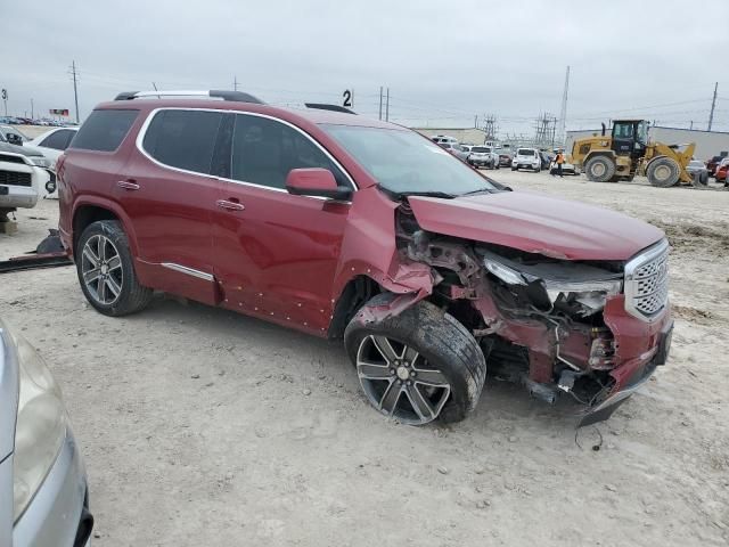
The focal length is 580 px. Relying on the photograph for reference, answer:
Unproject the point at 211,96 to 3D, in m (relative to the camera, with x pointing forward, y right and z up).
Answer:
(4.54, -1.20, 1.39)

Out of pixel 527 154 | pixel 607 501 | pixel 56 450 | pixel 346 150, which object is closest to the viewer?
pixel 56 450

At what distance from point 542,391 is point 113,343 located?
10.4ft

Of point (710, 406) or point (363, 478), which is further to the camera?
point (710, 406)

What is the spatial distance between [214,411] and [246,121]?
2.01 metres

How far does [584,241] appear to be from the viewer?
2.97 metres

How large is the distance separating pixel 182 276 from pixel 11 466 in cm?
291

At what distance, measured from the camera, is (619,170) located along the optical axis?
27203 mm

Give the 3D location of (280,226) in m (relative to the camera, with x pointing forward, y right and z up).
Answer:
(3.72, -0.54, 0.30)

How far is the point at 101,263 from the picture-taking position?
4.95 meters

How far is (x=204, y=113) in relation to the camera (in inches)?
172

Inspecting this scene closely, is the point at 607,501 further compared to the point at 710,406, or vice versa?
the point at 710,406

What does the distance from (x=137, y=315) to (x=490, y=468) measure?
11.2 ft

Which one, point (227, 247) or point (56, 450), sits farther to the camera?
point (227, 247)

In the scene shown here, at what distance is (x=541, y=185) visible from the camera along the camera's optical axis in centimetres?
2484

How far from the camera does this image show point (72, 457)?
6.17 feet

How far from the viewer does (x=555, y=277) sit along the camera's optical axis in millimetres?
3070

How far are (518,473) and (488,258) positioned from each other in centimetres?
114

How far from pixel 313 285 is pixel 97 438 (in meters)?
1.49

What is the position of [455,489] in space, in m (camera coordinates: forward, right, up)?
(2.86, 0.45, -1.07)

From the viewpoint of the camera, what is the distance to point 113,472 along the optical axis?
2.87m

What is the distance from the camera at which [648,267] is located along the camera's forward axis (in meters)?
3.10

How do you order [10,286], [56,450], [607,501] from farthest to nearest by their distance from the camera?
[10,286]
[607,501]
[56,450]
